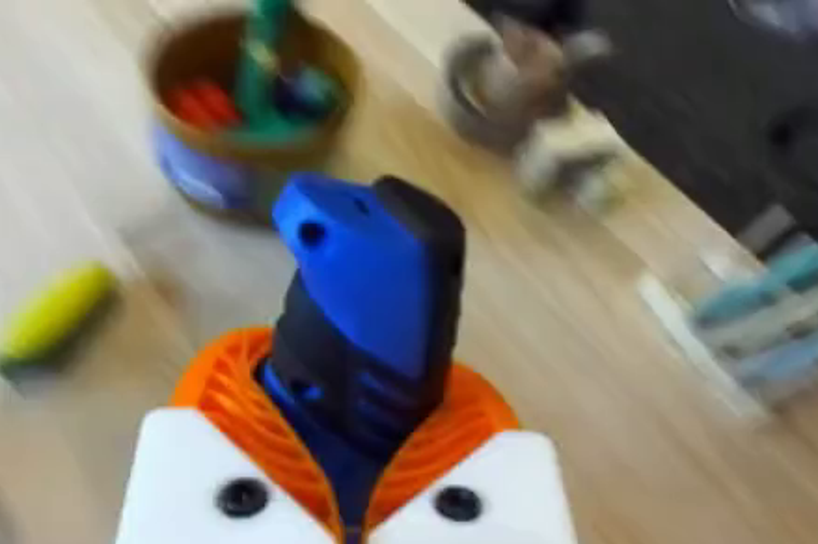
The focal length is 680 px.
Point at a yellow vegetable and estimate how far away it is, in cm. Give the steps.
Pixel: (60, 310)
Edges: (5, 367), (106, 267)
Size in the image = √((106 - 5)² + (367 - 267)²) = 142 px
Real size ≈ 8.5 cm
Depth = focal length · real size / size in the image = 680 · 8.5 / 142 = 40.7 cm
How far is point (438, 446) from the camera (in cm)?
16.1
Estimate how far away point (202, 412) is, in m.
0.162
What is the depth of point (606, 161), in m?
0.516
